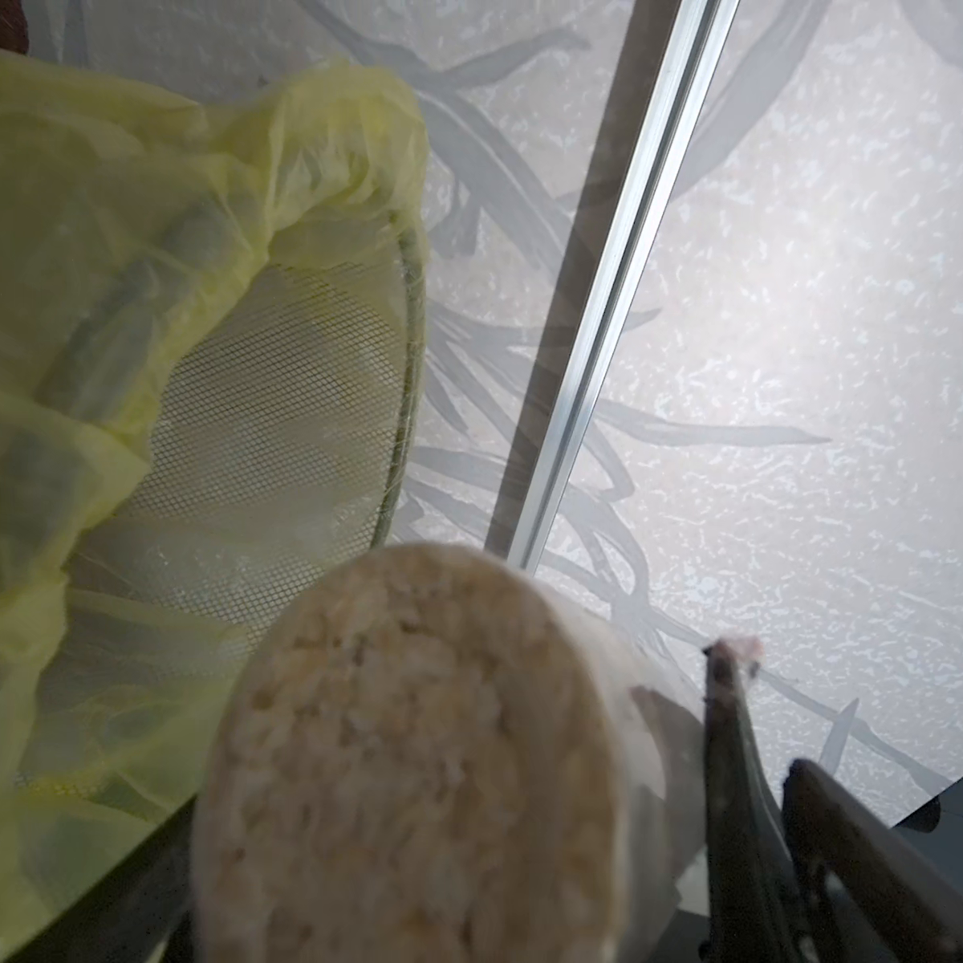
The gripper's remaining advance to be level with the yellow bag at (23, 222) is 19mm.
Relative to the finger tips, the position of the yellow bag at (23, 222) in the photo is higher.
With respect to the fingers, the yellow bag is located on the left.
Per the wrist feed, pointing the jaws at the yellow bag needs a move up.
